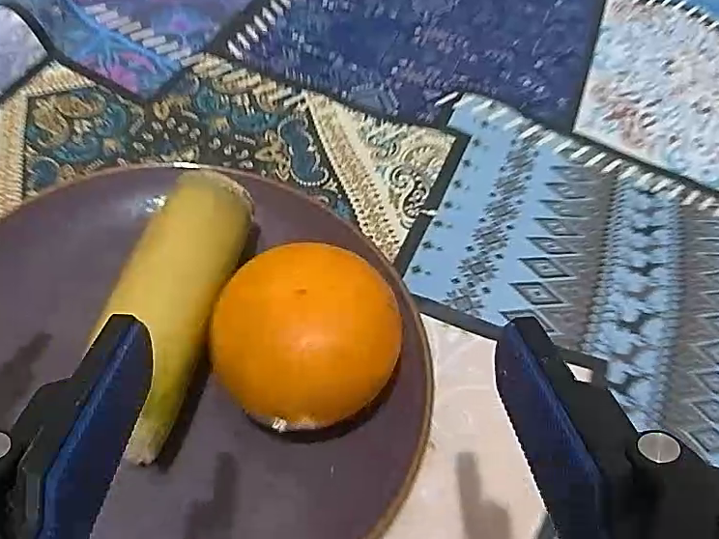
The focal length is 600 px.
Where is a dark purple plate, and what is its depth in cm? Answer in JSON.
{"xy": [243, 514], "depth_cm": 17.0}
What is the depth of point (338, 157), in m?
0.30
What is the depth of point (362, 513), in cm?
16.5
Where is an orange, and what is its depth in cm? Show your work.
Pixel: (307, 323)
Edge pixels: (238, 402), (373, 268)
Apparent size = sqrt((373 - 238)**2 + (402 - 268)**2) = 190 px
Real size ~ 6.2 cm
Distance from the camera = focal length * real size / apparent size = 600 * 6.2 / 190 = 19.6 cm
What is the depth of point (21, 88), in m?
0.32
